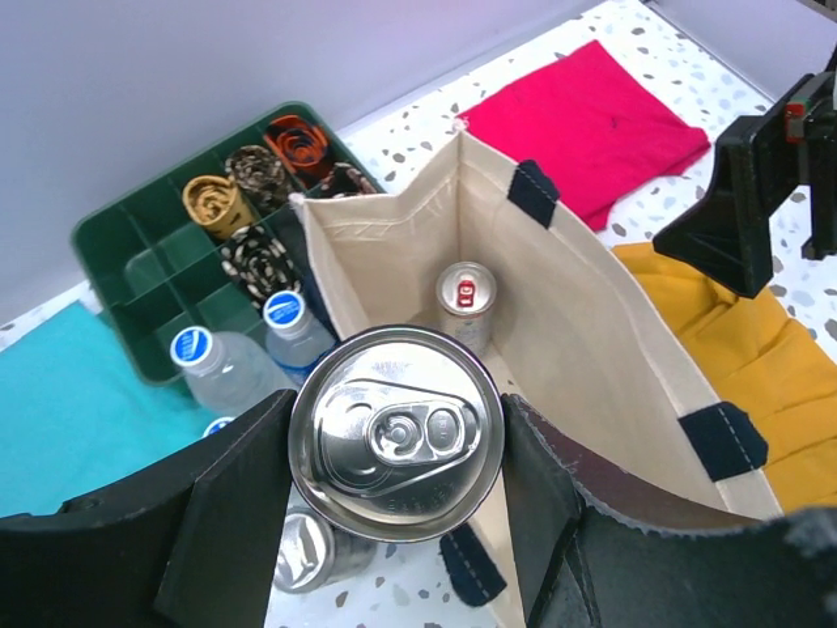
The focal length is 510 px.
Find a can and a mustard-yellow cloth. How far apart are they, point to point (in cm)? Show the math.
Can: pixel (396, 435), depth ≈ 12.5 cm
Mustard-yellow cloth: pixel (763, 363), depth ≈ 47.5 cm
Gap across the image ≈ 32.4 cm
Depth gap = 47.5 - 12.5 = 35.0 cm
Distance = √(gap across the image² + depth gap²) = √(32.4² + 35.0²) = 47.7 cm
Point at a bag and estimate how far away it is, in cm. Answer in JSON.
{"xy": [582, 346], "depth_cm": 39.9}
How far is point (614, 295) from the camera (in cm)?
32.8
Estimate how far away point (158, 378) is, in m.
0.497
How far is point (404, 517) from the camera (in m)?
0.127
